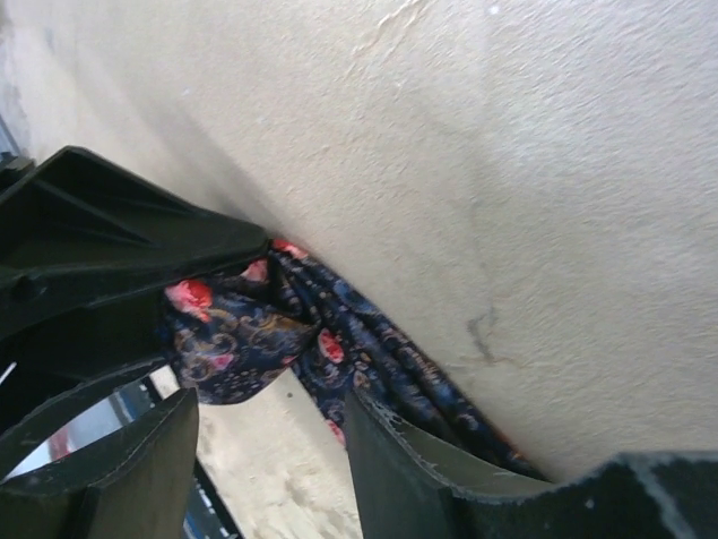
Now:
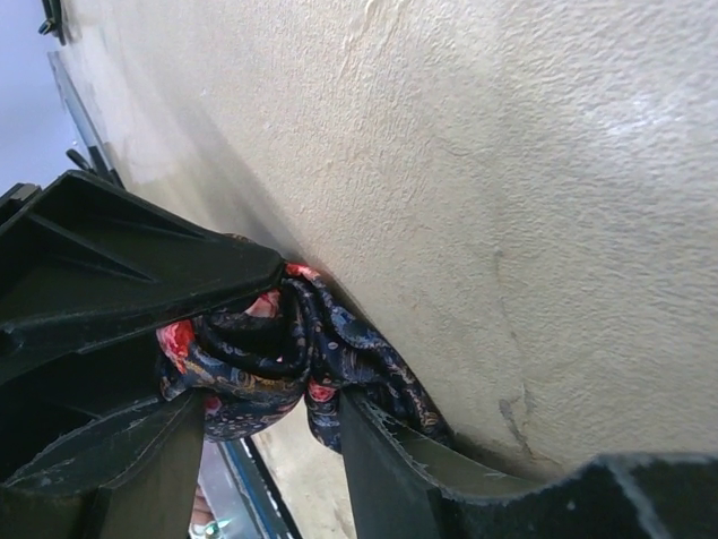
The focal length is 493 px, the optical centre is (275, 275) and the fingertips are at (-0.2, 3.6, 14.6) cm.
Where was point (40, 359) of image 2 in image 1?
[54, 310]
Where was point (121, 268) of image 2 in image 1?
[124, 234]
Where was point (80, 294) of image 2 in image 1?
[88, 255]
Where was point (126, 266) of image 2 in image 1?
[130, 232]
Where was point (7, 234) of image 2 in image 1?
[17, 195]
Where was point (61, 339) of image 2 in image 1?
[78, 290]
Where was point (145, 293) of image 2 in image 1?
[153, 254]
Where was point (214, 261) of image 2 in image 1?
[208, 232]
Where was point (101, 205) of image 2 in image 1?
[98, 179]
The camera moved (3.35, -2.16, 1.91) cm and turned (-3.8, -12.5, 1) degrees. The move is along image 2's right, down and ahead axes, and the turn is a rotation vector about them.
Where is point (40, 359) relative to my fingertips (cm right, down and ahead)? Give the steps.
Match in image 1: (54, 310)
Lens distortion: small
Corrected for the turn = (54, 310) rotated by (3.8, 12.5, -1) degrees = (174, 279)
Parallax in x = 174 - 40 = 134 px
Pixels from centre = 174 - 275 = -101 px
Depth = (focal length × move right - pixels from centre × move ahead) / parallax = (493 × 3.35 - (-101) × 1.91) / 134 = (1651.55 - (-192.91)) / 134 = 1844.46 / 134 = 13.8 cm
Right of the camera = (x - centre x) × depth / focal length = (40 - 275) × 13.8 / 493 = -6.6 cm
Down from the camera = (y - centre y) × depth / focal length = (359 - 275) × 13.8 / 493 = 2.4 cm
From the fingertips = (right, down, depth) - fingertips = (-6.6, 2.4, 13.8) - (-0.2, 3.6, 14.6) = (-6.4, -1.2, -0.8) cm
Is that point where the fingertips would close? no
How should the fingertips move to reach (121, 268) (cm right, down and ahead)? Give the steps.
Match in image 1: (124, 234)
Lens distortion: small
Corrected for the turn = (124, 234) rotated by (3.8, 12.5, -1) degrees = (234, 205)
Parallax in x = 234 - 121 = 113 px
Pixels from centre = 234 - 275 = -41 px
Depth = (focal length × move right - pixels from centre × move ahead) / parallax = (493 × 3.35 - (-41) × 1.91) / 113 = (1651.55 - (-78.31)) / 113 = 1729.86 / 113 = 15.3 cm
Right of the camera = (x - centre x) × depth / focal length = (121 - 275) × 15.3 / 493 = -4.8 cm
Down from the camera = (y - centre y) × depth / focal length = (268 - 275) × 15.3 / 493 = -0.2 cm
From the fingertips = (right, down, depth) - fingertips = (-4.8, -0.2, 15.3) - (-0.2, 3.6, 14.6) = (-4.6, -3.8, 0.7) cm
Is that point where the fingertips would close? no
